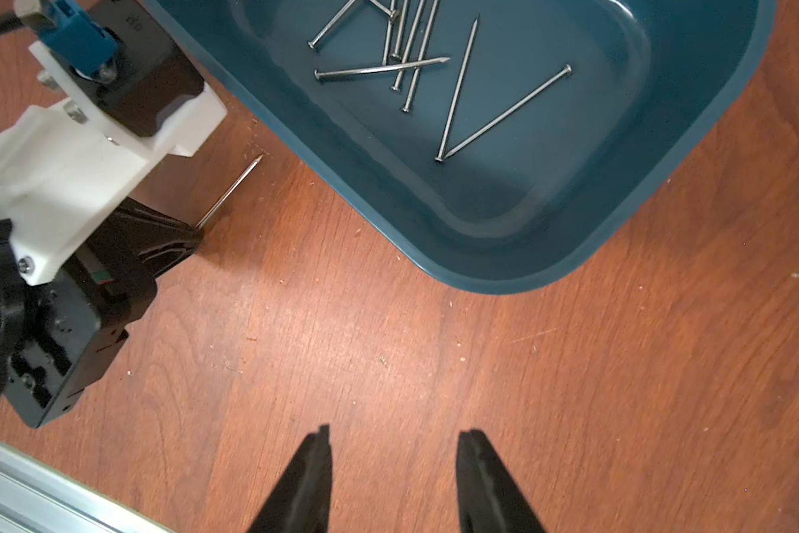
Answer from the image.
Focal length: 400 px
Q: how much up/down does the arm need to go, in the gripper's own frame, to face the box at column 739, row 65 straight on
A: 7.5 cm up.
Q: Along the approach direction, how far is the box at column 739, row 65 past the fingertips?
A: 8.1 cm.
Q: Which way, and how far, should the hand shift sideways to be centered on the box at column 739, row 65?
A: 11.1 cm to the right.
